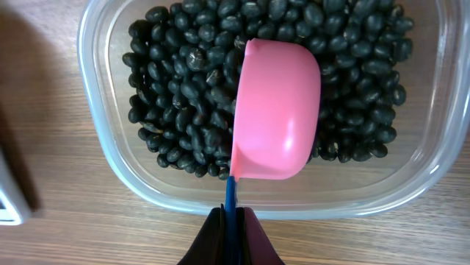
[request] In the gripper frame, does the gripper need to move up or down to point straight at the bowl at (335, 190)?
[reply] down
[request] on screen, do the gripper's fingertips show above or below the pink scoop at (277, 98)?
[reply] below
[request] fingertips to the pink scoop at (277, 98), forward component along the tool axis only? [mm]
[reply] 25 mm
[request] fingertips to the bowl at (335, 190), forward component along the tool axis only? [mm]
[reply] 79 mm
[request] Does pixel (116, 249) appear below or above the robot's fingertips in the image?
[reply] below
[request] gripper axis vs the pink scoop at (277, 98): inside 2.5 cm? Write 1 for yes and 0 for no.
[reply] 0
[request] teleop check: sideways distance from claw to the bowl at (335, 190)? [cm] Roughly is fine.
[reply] 8 cm to the right
